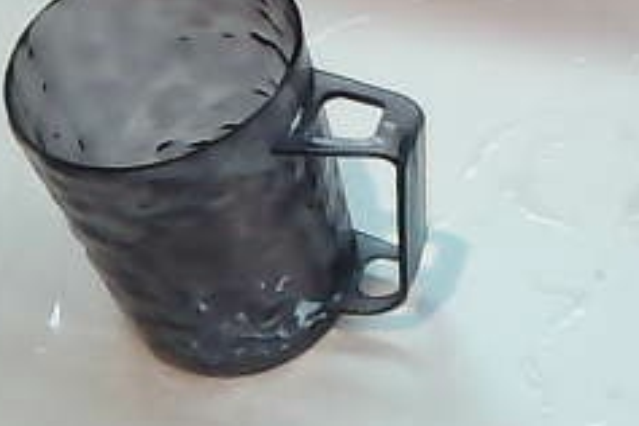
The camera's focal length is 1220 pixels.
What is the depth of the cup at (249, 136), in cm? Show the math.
True span ≈ 7.7 cm
Edges: (81, 240), (343, 79)
Span in pixels = √((343 − 81)² + (240 − 79)²) = 308 px
Depth = focal length × true span ÷ span in pixels = 1220 × 7.7 ÷ 308 = 30.5 cm
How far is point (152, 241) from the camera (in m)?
0.298
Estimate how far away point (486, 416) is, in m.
0.324
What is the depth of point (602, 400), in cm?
32.0
